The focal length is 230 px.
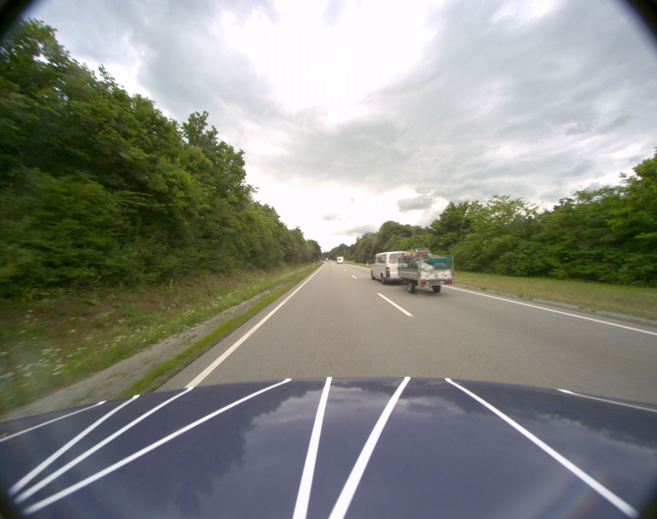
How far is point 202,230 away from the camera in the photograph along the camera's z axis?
14.6 metres

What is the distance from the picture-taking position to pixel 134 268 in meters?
8.67

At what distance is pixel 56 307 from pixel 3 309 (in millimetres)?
1070

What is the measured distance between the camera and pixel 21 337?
183 inches

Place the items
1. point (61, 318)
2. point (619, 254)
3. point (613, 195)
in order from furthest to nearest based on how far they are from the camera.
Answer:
point (613, 195) → point (619, 254) → point (61, 318)

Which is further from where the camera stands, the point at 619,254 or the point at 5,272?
the point at 619,254

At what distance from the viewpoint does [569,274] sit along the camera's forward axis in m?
18.4

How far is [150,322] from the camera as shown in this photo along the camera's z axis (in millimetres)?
6994

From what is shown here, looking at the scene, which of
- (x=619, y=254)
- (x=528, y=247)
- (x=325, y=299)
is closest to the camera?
(x=325, y=299)

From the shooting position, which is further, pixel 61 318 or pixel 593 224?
pixel 593 224

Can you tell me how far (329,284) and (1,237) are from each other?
12.8m

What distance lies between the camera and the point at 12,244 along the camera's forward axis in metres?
5.12

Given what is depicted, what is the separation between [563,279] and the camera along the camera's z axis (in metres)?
18.5

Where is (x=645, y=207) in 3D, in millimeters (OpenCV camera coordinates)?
(19486, -3342, 14237)

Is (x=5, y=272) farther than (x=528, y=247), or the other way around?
(x=528, y=247)

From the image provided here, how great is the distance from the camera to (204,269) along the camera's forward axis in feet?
45.1

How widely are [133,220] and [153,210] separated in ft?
4.70

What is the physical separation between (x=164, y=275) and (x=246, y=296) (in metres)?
3.32

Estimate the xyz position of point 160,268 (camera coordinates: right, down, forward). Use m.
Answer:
(-6.91, 0.26, 9.41)

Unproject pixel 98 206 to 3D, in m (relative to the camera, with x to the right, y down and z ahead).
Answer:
(-6.90, -1.65, 6.88)

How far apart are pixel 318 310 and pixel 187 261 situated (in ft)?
22.2

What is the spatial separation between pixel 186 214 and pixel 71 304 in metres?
5.12

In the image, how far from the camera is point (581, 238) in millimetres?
17578
